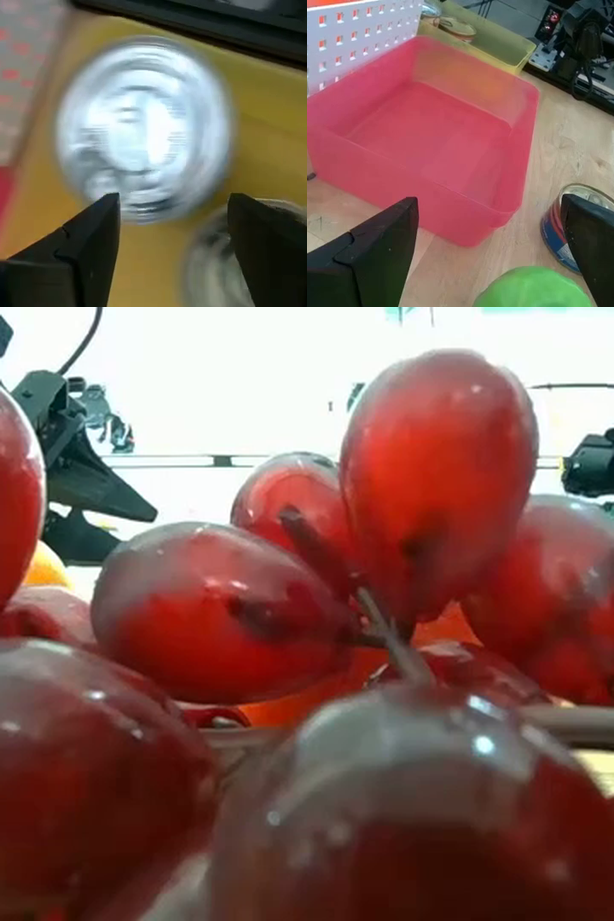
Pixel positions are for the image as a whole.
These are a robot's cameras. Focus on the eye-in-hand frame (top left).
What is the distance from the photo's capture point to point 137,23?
0.21m

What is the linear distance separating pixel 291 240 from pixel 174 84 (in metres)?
0.07

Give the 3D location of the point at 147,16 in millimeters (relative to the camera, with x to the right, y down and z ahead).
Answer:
(-5, -102, 206)

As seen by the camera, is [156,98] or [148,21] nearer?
[156,98]

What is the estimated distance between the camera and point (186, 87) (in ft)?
0.38

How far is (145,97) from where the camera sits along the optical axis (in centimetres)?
11.8

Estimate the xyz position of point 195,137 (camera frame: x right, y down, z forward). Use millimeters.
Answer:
(18, -7, 118)

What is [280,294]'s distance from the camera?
2.79 inches

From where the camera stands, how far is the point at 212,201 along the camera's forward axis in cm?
18.3

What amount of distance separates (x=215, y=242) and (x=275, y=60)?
125 millimetres

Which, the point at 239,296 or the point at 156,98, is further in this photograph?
the point at 239,296

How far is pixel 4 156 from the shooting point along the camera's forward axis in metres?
0.23

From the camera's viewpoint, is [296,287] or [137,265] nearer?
[296,287]

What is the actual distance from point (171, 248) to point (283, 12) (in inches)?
6.74

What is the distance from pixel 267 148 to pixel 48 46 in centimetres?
18.6

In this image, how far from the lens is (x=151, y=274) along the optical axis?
0.19 m

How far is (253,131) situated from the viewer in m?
0.18

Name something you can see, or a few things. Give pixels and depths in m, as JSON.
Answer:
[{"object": "can", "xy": [143, 128], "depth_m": 0.118}]
